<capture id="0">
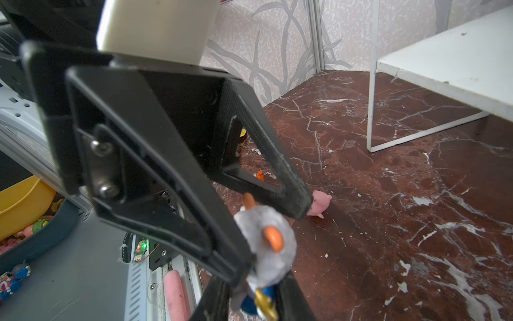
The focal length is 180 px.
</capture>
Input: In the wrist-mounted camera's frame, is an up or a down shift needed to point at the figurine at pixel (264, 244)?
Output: Up
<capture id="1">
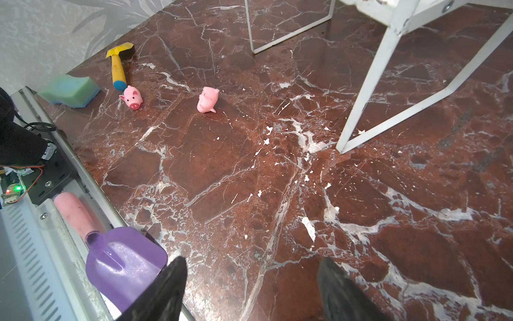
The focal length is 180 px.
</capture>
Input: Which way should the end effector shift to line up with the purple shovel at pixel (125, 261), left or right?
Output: Left
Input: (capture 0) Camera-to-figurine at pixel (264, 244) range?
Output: 6.9cm
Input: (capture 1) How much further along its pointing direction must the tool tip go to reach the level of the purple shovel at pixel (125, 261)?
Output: 8.2cm
